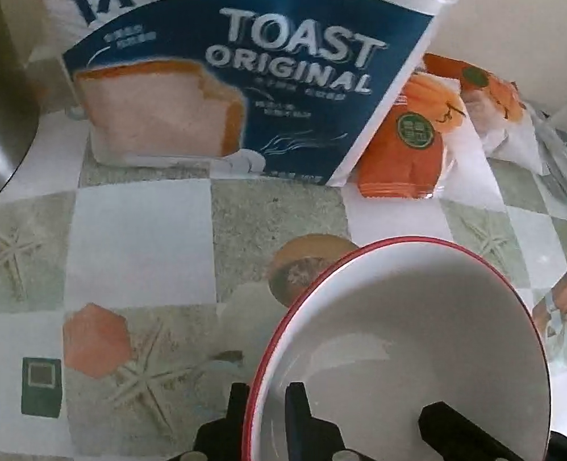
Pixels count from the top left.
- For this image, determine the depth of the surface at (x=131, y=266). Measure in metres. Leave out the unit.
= 0.138
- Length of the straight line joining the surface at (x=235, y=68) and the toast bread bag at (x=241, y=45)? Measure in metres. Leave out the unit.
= 0.010
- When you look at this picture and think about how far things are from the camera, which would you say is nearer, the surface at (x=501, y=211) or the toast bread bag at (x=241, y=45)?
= toast bread bag at (x=241, y=45)
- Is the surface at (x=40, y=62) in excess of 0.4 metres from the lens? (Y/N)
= N.
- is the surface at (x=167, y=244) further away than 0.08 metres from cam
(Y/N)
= Y.
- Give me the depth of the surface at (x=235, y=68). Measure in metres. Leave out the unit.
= 0.103
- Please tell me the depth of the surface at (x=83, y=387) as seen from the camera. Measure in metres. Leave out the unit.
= 0.111
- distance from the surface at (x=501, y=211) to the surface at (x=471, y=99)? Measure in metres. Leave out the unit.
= 0.079
